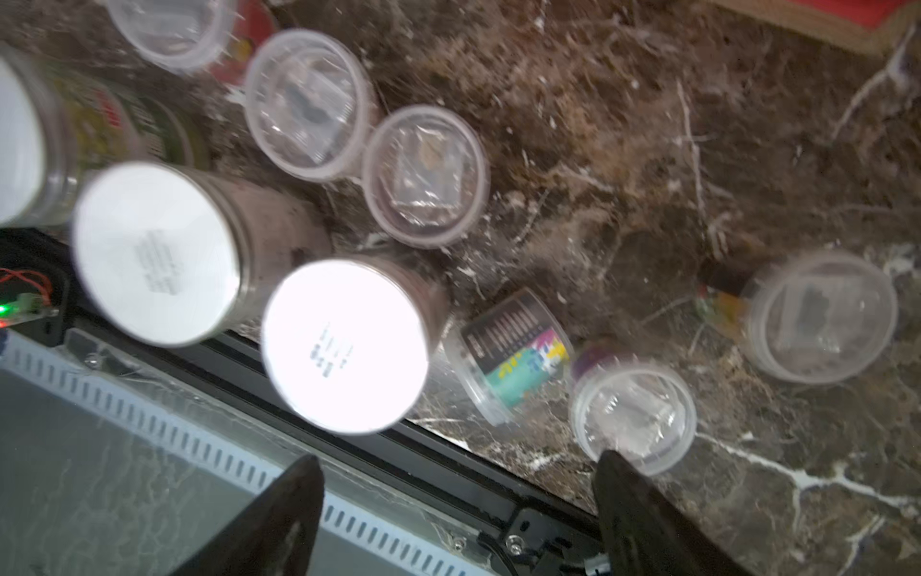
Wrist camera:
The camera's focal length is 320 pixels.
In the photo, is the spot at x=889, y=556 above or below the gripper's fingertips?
Below
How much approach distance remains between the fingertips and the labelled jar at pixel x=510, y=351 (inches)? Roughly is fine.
4 in
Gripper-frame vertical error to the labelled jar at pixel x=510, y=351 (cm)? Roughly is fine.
Down 3 cm
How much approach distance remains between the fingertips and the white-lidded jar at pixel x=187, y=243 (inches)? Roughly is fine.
3 in
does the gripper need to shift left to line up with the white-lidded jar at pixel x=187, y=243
Yes
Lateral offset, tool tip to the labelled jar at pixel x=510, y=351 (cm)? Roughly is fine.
Right 3 cm
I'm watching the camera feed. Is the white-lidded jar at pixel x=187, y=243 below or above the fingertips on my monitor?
Above
